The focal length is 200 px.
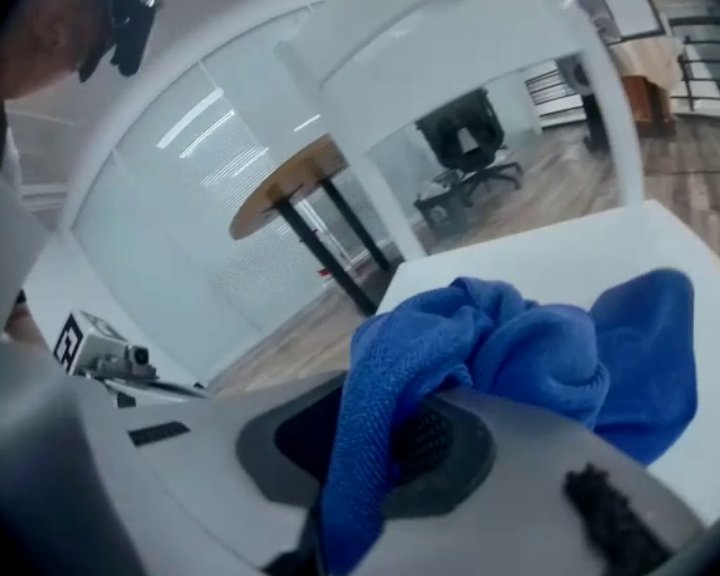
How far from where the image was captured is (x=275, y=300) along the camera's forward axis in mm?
1673

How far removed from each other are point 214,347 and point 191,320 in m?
0.341

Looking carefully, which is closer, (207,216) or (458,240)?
(458,240)

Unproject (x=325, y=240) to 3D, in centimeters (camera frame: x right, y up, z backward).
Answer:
(-29.3, 39.7, -160.4)

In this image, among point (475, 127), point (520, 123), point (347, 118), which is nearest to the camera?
point (347, 118)

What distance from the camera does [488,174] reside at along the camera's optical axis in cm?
117.7

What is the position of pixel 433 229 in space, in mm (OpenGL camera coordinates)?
(477, 375, -1181)

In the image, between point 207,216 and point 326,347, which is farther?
point 207,216

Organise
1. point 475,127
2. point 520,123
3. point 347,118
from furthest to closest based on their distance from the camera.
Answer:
point 520,123 → point 475,127 → point 347,118

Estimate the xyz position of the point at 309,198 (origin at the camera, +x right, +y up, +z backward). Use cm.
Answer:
(-41.2, 71.2, -146.2)

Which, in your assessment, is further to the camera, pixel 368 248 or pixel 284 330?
pixel 284 330

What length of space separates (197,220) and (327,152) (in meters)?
1.458

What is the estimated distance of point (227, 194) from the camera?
1293mm

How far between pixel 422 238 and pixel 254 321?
1606 millimetres

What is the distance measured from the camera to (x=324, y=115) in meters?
0.221

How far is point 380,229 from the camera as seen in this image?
1691mm

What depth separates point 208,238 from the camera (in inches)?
54.11

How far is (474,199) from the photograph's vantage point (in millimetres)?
1325

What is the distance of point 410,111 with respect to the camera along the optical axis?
0.174 m

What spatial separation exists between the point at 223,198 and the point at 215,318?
3.475 feet

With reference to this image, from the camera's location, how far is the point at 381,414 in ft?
0.227

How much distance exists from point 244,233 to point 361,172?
2.476 ft

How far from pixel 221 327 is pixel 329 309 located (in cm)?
111.9
